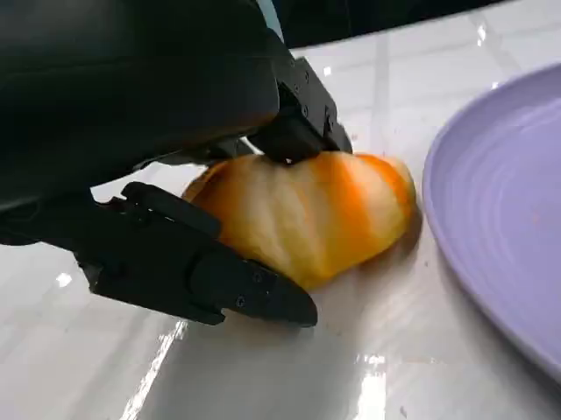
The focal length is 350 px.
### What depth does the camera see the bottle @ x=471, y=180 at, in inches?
Not in the image

### Find the bread and give the pixel.
x=307, y=214

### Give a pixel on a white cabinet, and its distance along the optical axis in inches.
White cabinet not found

